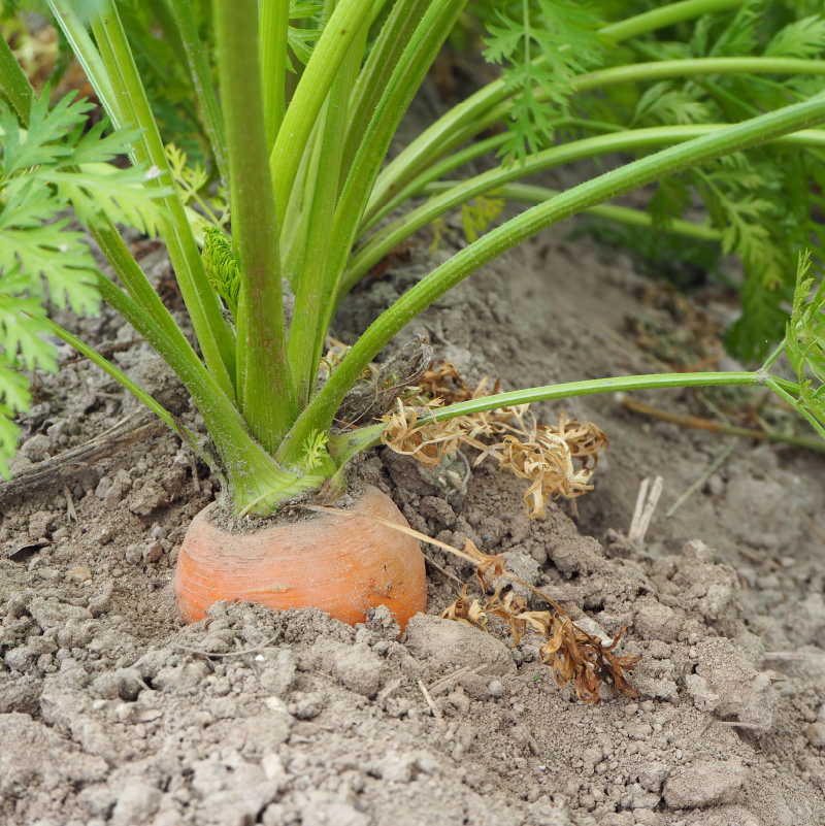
the light green stem at x=319, y=239 camera distance (centimetres) = 22.7
the small stone at x=705, y=784 depth value (centimetres) = 20.5
